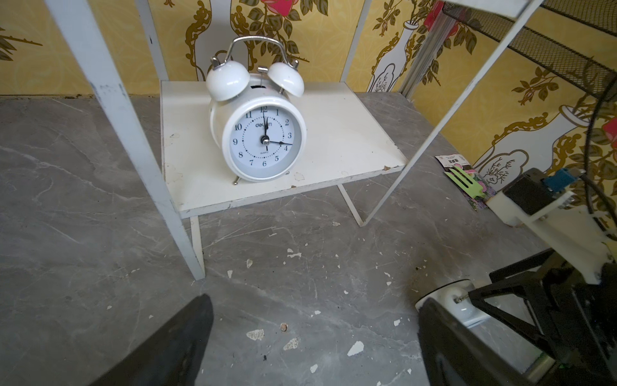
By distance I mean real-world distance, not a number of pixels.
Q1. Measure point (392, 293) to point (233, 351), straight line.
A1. Roughly 24.6cm in a straight line.

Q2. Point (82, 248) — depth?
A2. 29.3cm from the camera.

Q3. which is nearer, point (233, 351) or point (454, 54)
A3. That's point (233, 351).

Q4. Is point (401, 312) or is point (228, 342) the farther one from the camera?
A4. It's point (401, 312).

